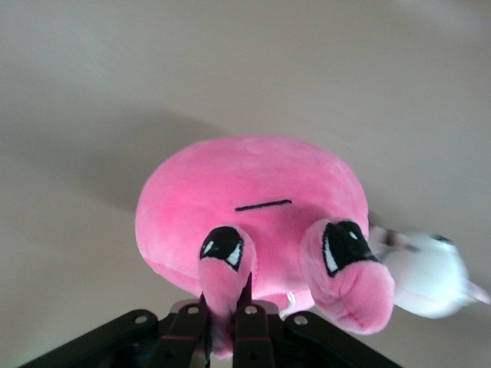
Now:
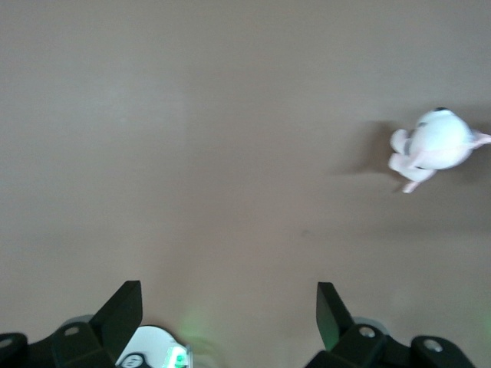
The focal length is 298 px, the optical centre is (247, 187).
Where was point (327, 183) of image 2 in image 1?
hidden
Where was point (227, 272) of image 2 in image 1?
hidden
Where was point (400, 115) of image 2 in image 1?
[386, 209]
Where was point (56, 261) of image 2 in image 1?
out of view
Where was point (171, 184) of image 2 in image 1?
[50, 194]
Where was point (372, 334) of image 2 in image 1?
on the gripper
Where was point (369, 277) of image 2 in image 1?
out of view
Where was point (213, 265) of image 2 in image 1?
[80, 318]
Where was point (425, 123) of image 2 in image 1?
[417, 249]
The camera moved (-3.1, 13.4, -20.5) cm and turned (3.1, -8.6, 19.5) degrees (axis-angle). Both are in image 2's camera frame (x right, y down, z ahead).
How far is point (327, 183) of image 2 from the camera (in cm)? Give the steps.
In image 1: hidden, so can't triangulate
Depth: about 70.3 cm
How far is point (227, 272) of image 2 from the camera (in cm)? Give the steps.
In image 1: hidden, so can't triangulate
Depth: about 73.7 cm
